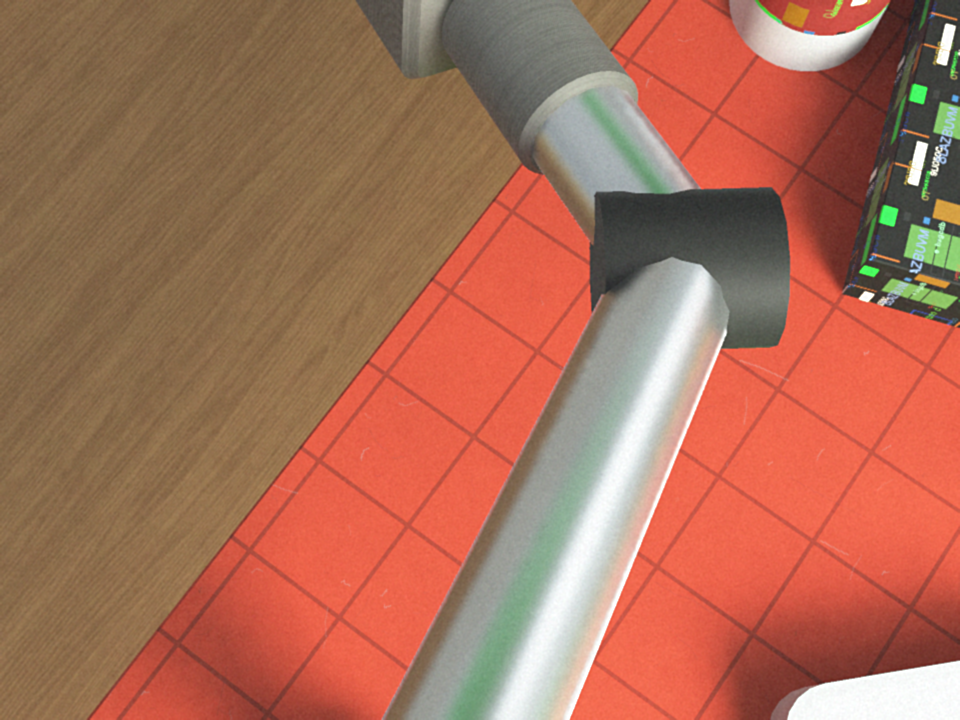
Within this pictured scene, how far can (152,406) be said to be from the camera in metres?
1.506

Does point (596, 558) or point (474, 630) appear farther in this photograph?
point (596, 558)

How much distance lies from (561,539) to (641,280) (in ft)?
0.343

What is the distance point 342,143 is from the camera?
1599 millimetres

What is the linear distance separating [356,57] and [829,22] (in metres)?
0.995

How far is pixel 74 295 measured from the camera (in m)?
1.544

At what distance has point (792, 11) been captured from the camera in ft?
2.360

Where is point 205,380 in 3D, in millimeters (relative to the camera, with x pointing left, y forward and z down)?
(318, 1514, 24)

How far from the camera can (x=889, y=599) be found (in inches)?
26.96

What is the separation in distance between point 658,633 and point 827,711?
3.65 inches

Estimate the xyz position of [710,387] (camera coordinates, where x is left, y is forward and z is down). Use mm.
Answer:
(-126, 717, 15)

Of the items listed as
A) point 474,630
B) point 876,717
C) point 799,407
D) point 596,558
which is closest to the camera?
point 474,630

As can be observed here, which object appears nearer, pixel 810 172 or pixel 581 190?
pixel 581 190

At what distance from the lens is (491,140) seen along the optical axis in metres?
1.601

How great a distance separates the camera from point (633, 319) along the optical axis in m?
0.395

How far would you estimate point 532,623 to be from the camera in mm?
321

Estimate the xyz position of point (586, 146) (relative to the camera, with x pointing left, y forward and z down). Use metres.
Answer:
(-0.036, 0.448, -0.073)

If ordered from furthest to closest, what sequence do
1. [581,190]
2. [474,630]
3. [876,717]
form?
[876,717]
[581,190]
[474,630]

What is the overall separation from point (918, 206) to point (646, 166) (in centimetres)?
30.4

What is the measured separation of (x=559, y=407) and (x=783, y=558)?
1.166 feet

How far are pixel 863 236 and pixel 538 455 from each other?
41.6 cm

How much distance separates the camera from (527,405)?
28.11 inches
